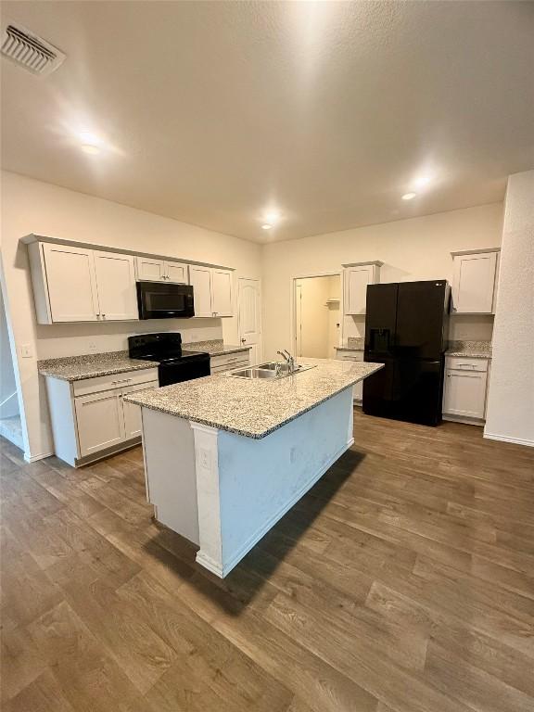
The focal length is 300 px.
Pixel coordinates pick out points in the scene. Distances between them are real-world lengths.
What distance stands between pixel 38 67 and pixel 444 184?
3488 mm

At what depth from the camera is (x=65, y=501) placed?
2.38m

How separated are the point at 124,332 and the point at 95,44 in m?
2.70

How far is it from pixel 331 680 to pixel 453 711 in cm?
44

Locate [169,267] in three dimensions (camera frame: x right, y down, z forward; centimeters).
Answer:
(-124, -113, 382)

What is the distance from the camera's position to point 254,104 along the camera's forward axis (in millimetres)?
1927

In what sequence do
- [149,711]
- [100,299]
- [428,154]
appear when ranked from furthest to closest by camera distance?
[100,299]
[428,154]
[149,711]

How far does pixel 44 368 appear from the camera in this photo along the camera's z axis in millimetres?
3018

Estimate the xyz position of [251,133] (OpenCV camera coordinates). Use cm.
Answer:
(-11, -165, 222)

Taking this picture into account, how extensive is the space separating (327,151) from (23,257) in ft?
9.68

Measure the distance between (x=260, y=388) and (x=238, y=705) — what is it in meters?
1.44

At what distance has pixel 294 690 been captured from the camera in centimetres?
116

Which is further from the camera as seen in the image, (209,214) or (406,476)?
(209,214)

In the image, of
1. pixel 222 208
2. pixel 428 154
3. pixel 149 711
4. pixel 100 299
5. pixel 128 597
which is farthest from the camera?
pixel 222 208

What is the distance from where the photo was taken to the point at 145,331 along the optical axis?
3920 millimetres

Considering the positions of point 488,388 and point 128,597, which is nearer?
point 128,597

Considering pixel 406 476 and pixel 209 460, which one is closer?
pixel 209 460

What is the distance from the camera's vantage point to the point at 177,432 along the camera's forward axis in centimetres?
179

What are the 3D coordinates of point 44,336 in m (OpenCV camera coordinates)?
(-2.25, -0.20, 3.04)

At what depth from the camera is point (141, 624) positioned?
1420 millimetres

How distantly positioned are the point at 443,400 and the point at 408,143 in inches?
118

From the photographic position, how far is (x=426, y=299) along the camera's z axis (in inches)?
144

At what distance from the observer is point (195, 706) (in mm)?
1119
